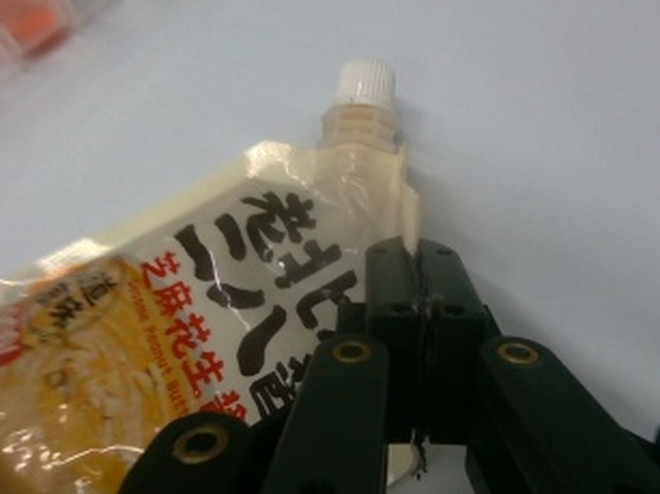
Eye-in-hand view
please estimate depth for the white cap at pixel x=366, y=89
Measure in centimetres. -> I'd say 13.1cm.
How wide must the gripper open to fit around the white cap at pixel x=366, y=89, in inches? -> That'd be about 0.6in.
